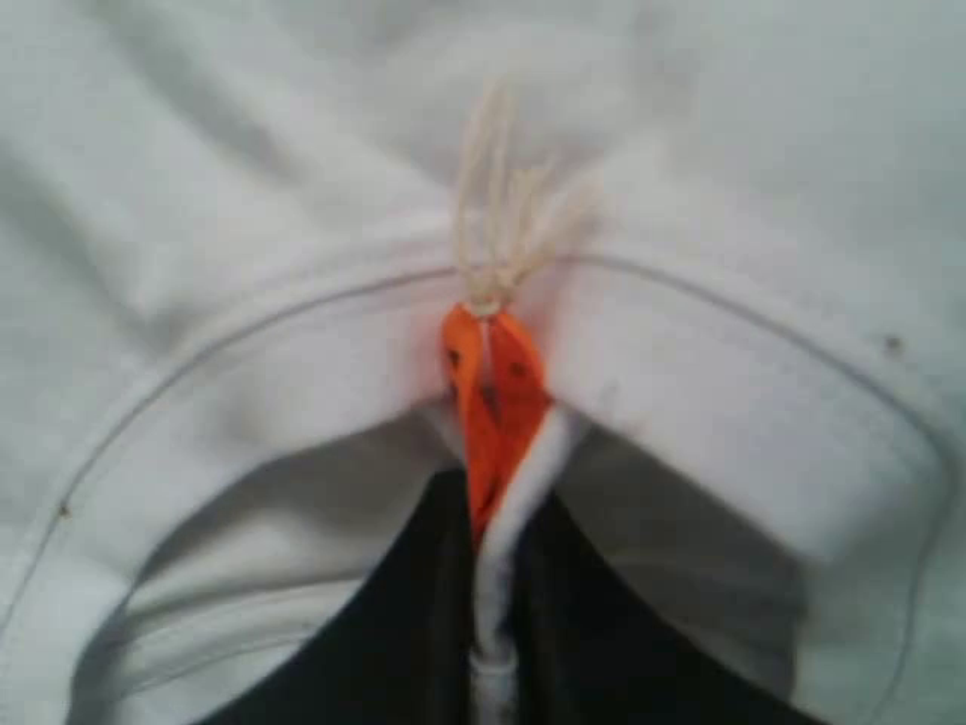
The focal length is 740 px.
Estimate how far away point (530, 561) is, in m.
0.088
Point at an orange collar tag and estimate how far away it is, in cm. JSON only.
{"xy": [498, 423], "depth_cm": 10.7}
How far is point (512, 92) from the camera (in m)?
0.103
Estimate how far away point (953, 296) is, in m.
0.108
